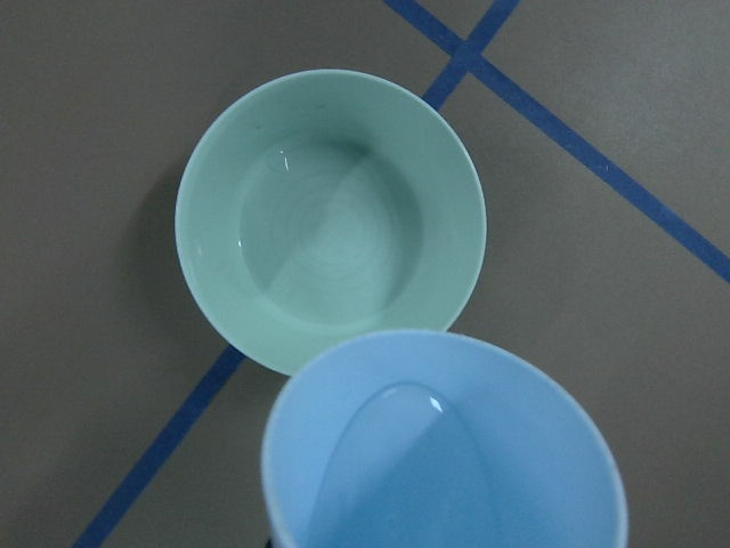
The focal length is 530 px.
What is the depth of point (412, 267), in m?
0.243
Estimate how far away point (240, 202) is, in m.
0.238
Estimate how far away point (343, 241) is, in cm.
24.5
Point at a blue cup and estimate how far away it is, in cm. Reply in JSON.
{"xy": [412, 438], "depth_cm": 15.2}
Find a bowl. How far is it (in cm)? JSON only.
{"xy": [331, 216], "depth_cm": 24.5}
